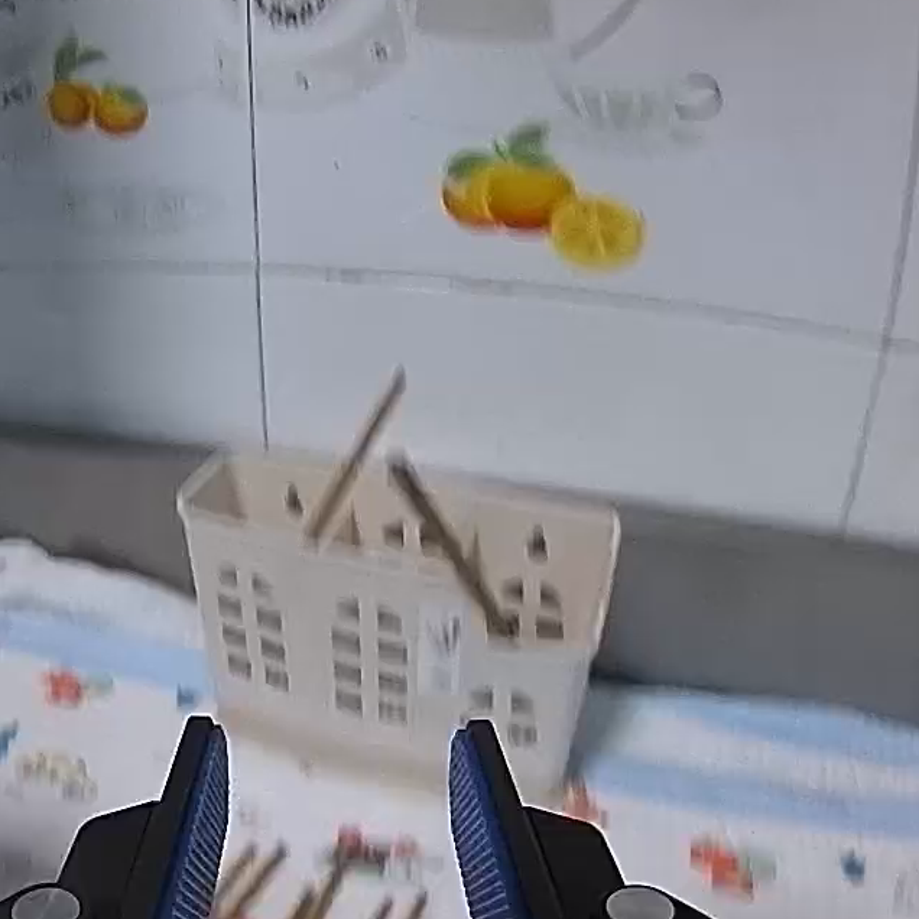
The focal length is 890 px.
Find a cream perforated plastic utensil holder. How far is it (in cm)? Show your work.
Pixel: (351, 645)
Endpoints: (195, 582), (591, 660)
Span in pixels = √((591 − 195)² + (660 − 582)²) = 404 px
Physical span ≈ 18.7 cm
Depth = focal length × physical span / span in pixels = 890 × 18.7 / 404 = 41.2 cm
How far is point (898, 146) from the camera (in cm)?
32.7
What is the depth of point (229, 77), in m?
0.415
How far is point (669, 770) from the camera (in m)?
0.438
